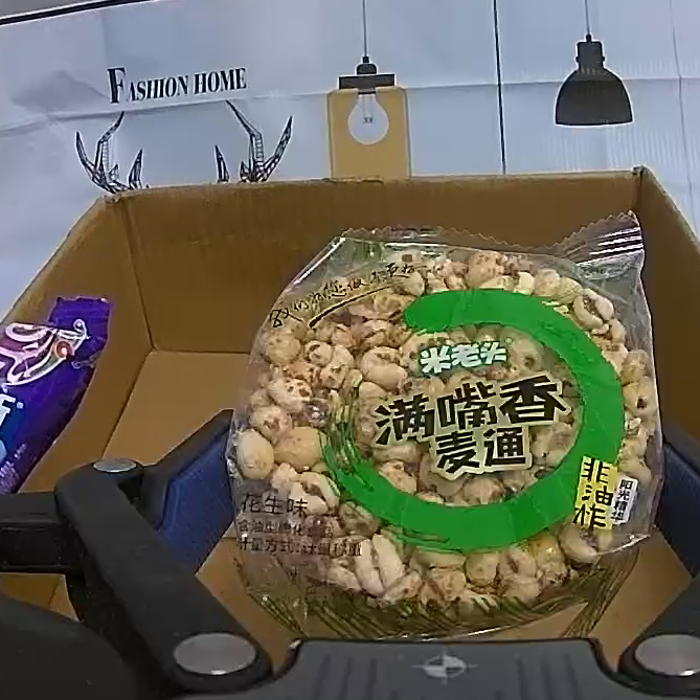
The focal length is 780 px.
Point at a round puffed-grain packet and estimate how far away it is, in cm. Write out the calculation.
Position in the image: (445, 446)
Opposite edges: (229, 446), (658, 420)
Size in pixels = √((658 - 229)² + (446 - 420)²) = 430 px
True size ≈ 6.9 cm
Depth = focal length × true size / size in pixels = 780 × 6.9 / 430 = 12.5 cm
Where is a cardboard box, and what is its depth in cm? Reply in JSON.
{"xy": [189, 266], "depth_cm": 40.0}
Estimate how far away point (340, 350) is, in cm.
13.1
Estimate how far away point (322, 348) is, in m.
0.132
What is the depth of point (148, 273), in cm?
40.1
